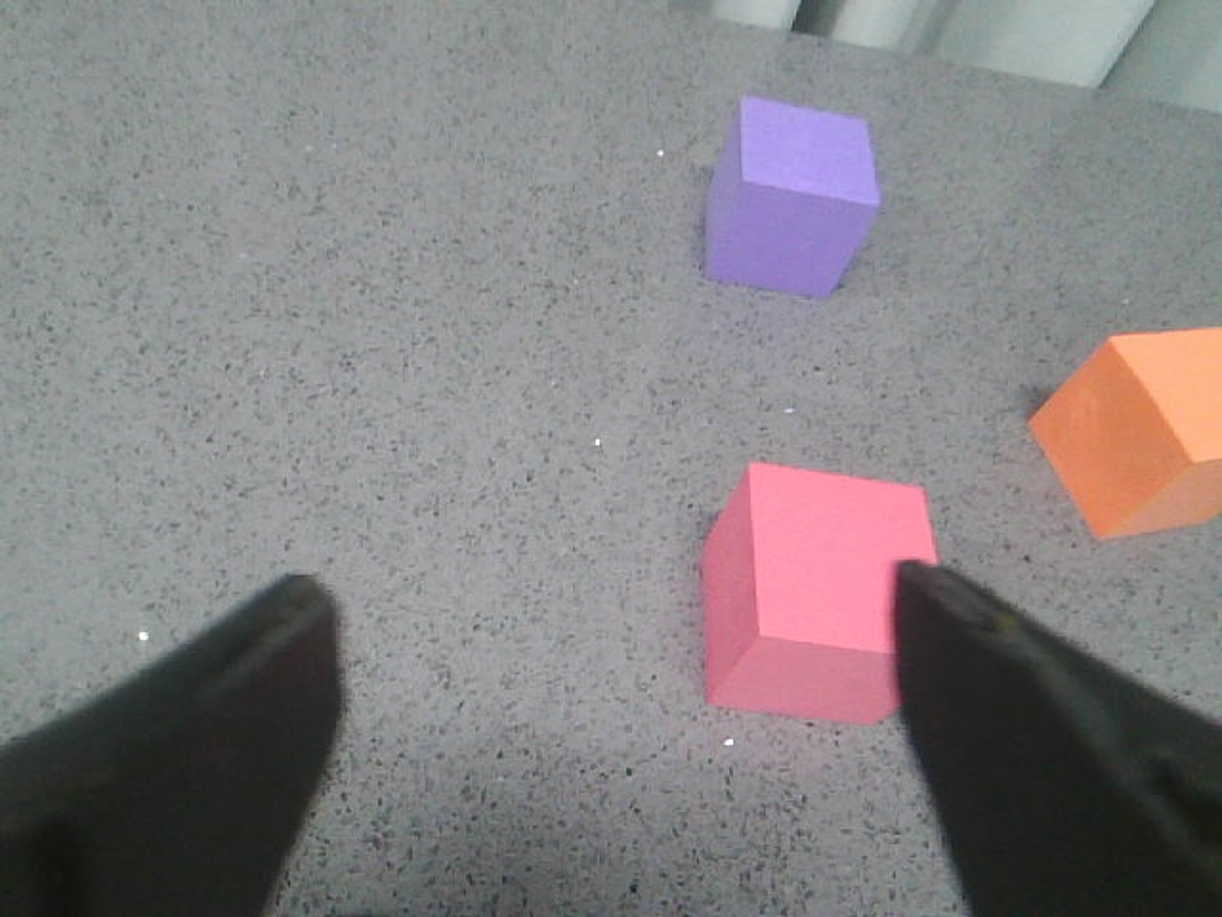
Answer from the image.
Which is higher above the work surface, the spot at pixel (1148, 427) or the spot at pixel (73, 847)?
spot at pixel (73, 847)
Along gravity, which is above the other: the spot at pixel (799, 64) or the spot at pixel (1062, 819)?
spot at pixel (1062, 819)
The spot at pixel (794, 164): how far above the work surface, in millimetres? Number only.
59
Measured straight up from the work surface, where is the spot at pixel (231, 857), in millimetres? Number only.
207
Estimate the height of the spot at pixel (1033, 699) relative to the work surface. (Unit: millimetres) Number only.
227
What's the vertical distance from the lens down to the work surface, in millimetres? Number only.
301
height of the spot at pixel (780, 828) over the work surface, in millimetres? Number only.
0
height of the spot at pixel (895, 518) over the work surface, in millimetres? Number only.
60
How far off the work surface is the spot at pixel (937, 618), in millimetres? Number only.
216
